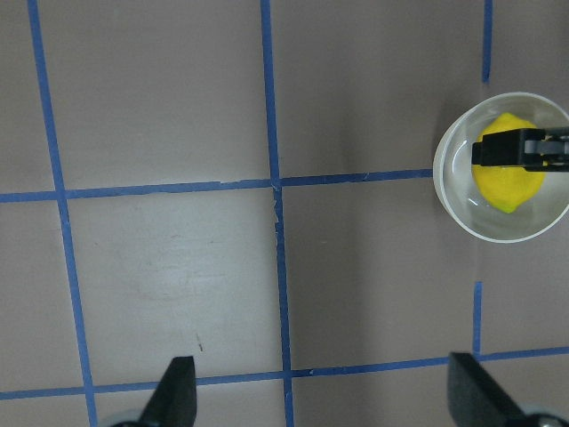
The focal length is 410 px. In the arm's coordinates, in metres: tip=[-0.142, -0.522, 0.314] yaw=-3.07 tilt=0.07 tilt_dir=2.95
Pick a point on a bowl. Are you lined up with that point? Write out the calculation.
Bowl: at (486, 222)
Where the gripper would land: (281, 229)
Error right in the image ≈ 0.225 m
Error up in the image ≈ 0.007 m
Image right, in the arm's axes = (cos(yaw), sin(yaw)) = (cos(-3.07), sin(-3.07)) = (-0.997, -0.072)
Image up, in the arm's axes = (-sin(yaw), cos(yaw)) = (0.072, -0.997)
Move = error right × image right + error up × image up = 0.225 × (-0.997, -0.072) + 0.007 × (0.072, -0.997) = (-0.224, -0.023) m
Goal = tip + move = (-0.142, -0.522) + (-0.224, -0.023) = (-0.366, -0.545) m
Length of the move = √((-0.224)² + (-0.023)²) = 0.225 m
Lined up (within 0.02 m)? 0.225 ≥ 0.02, so no
